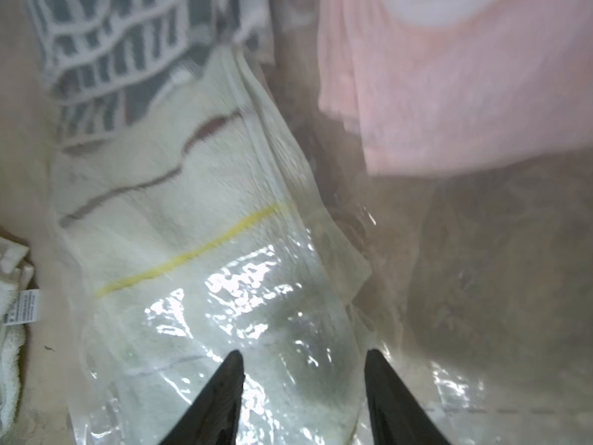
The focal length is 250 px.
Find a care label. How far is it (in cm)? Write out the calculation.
Location: (23, 311)
Endpoints: (21, 291), (21, 323)
Size in the image = 323 - 291 = 32 px
Actual size ≈ 2.9 cm
Distance = focal length * actual size / size in the image = 250 * 2.9 / 32 = 22.7 cm
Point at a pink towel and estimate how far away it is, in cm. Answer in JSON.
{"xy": [527, 81], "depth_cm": 9.2}
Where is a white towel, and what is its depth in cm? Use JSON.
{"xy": [219, 261], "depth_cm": 11.6}
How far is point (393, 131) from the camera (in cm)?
10.8
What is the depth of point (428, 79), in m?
0.10
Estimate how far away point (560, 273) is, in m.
0.11
